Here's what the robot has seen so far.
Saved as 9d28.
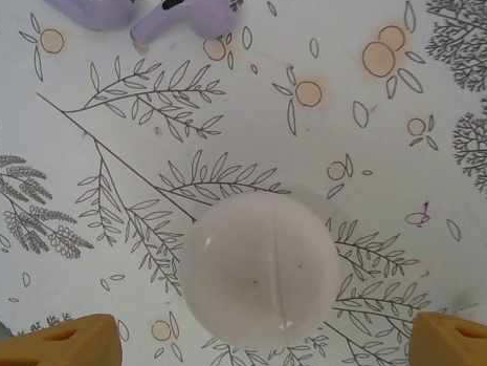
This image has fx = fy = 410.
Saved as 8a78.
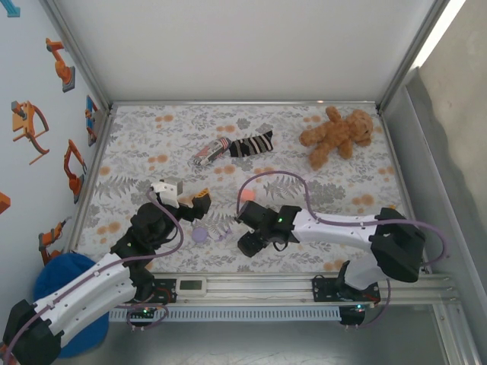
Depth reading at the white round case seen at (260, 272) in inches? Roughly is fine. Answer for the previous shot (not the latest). 5in
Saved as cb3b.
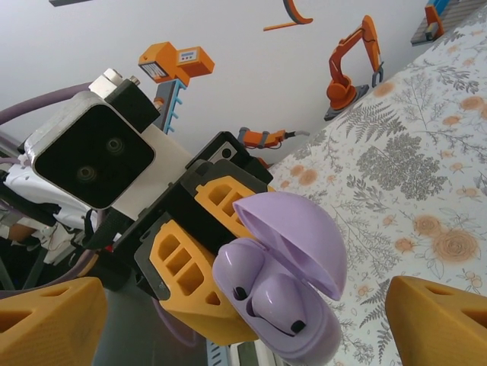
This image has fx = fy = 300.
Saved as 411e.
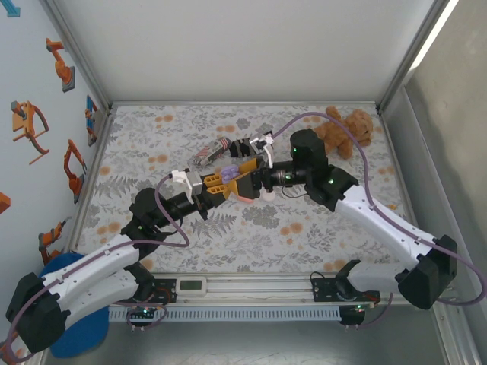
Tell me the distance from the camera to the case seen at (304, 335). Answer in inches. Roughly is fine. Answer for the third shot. 3in
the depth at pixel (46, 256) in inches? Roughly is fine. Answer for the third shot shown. 47in
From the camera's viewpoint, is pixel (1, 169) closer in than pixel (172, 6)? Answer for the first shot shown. No
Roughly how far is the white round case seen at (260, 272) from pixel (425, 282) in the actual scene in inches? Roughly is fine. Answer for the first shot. 2in
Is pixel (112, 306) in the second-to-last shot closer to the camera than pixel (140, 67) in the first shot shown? No
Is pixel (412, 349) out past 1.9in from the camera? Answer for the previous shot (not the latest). Yes
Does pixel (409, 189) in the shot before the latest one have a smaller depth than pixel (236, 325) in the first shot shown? No
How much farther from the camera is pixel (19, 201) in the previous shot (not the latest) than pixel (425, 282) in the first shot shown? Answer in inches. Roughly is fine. 11in
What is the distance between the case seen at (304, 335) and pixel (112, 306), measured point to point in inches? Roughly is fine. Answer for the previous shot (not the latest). 32in
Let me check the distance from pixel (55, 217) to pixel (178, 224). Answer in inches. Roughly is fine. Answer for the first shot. 2in
